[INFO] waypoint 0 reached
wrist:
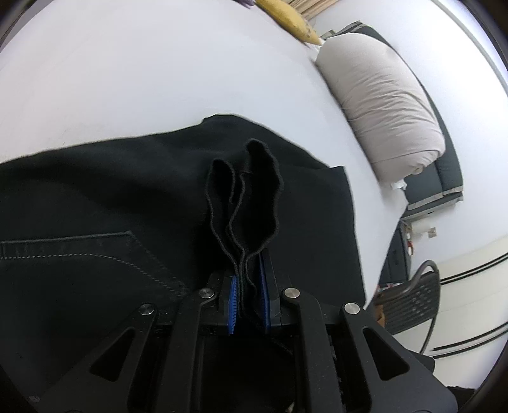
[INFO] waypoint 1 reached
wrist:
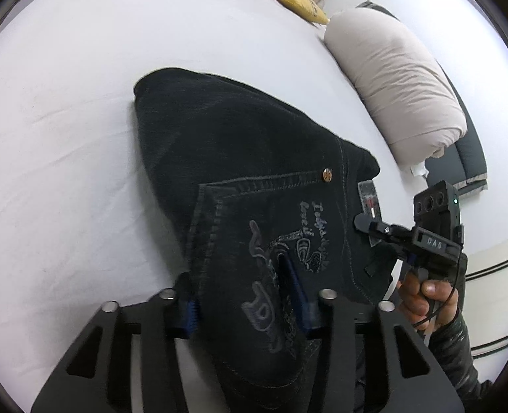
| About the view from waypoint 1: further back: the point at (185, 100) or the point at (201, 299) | the point at (185, 100) |
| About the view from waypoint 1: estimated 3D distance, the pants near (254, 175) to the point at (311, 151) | 7 centimeters |
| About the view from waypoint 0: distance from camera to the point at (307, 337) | 5 centimeters |
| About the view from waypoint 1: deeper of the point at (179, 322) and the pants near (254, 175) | the pants near (254, 175) |
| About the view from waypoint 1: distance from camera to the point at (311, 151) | 16 centimeters |
